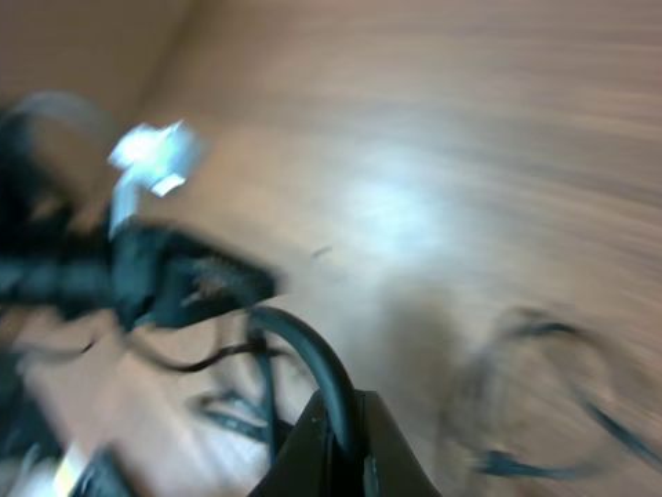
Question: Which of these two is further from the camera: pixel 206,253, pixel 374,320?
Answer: Pixel 374,320

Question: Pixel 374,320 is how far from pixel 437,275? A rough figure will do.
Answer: 8 centimetres

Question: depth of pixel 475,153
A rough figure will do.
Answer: 42 centimetres

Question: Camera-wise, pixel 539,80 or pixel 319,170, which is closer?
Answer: Pixel 539,80

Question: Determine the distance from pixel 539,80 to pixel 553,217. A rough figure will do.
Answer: 14 centimetres

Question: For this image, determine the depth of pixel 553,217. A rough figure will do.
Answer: 36 centimetres

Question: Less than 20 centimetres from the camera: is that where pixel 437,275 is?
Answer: Nope

